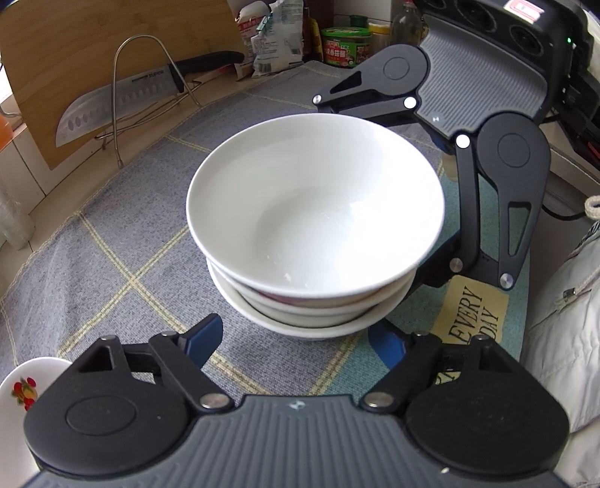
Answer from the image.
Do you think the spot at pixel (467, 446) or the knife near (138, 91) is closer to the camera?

spot at pixel (467, 446)

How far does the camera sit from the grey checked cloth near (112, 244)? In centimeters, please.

21.2

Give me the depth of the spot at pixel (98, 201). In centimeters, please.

24.8

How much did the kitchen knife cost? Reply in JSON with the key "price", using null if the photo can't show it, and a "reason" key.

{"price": null, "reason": "The photo doesn't show what the knife cost."}

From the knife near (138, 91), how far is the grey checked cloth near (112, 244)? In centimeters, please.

20.2

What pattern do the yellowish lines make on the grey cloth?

A checked pattern

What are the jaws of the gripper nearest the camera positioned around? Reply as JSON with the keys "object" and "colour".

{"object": "stack of bowls", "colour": "white"}

